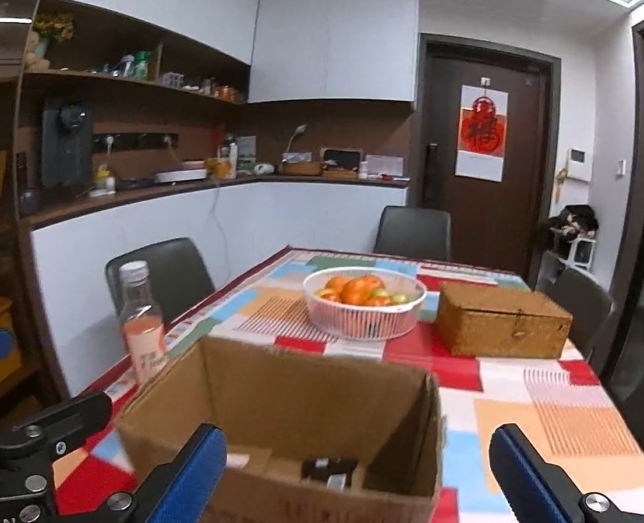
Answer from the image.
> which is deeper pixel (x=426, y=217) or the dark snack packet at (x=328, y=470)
Pixel (x=426, y=217)
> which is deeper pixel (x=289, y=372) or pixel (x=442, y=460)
Pixel (x=289, y=372)
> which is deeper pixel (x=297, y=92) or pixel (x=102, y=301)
Pixel (x=297, y=92)
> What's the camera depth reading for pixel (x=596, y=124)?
5.8 feet
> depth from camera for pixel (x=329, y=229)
7.1 feet
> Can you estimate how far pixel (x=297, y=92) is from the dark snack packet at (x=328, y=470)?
6.9 feet
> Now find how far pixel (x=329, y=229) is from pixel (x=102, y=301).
4.6 feet
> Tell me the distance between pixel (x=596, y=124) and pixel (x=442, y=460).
8.6 feet
